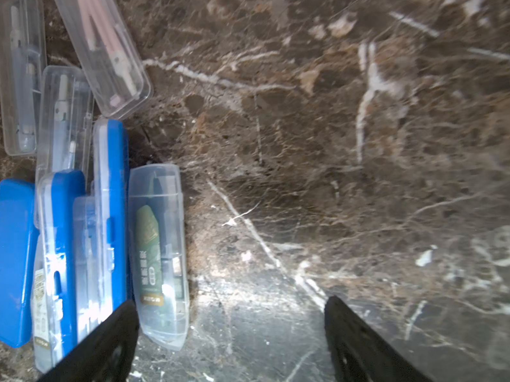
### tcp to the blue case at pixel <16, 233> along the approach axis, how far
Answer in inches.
4.1 in

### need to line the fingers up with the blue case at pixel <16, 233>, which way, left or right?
left

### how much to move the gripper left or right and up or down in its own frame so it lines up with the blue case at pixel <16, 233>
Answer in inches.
8.1 in to the left and 1.7 in down

